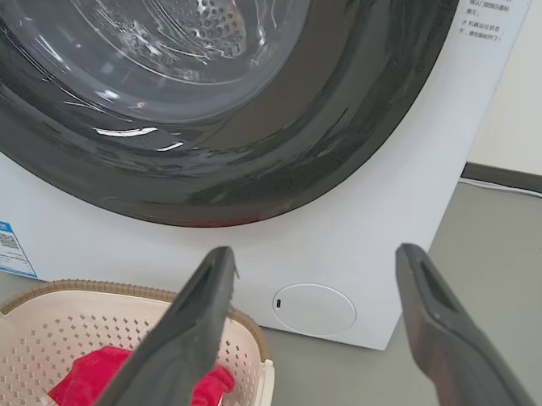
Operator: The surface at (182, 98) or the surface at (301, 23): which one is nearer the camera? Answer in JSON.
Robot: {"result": "surface at (301, 23)"}
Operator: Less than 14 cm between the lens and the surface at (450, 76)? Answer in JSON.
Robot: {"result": false}
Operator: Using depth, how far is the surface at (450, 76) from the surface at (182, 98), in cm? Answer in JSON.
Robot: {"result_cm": 24.0}
